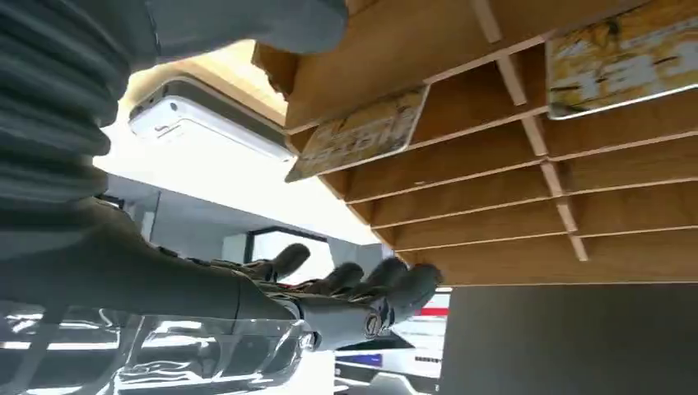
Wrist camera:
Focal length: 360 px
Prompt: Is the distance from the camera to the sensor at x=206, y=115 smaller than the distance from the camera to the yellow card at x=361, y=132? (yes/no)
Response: No.

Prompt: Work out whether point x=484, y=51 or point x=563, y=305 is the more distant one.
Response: I think point x=563, y=305.

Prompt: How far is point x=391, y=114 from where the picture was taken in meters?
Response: 0.123 metres, roughly.

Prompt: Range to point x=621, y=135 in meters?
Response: That's 0.119 metres.

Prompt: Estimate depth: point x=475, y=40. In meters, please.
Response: Close to 0.113 metres.

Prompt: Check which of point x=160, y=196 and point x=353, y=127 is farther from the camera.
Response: point x=160, y=196

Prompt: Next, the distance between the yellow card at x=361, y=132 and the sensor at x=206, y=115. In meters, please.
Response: Close to 0.173 metres.

